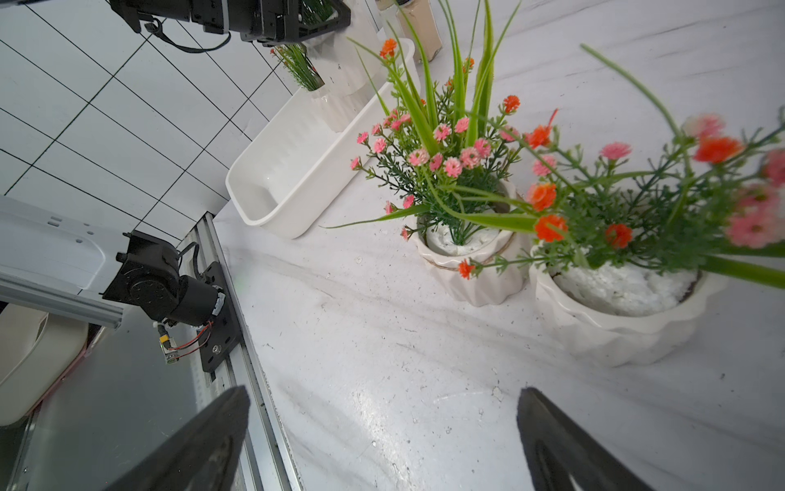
Looking down the gripper's axis, the fingertips are behind the small pot seen at (609, 340) by 5 centimetres.
Relative to the jaws, the side-to-side position of the small pot seen at (609, 340) is 12 centimetres to the right.
Measured against the claw, the potted gypsophila seen at (584, 201) lies right.
The potted gypsophila seen at (584, 201) is at a depth of 11 centimetres.
In the tool frame, the up-or-down offset from the tool line to the potted gypsophila seen at (584, 201) is 5 centimetres up.
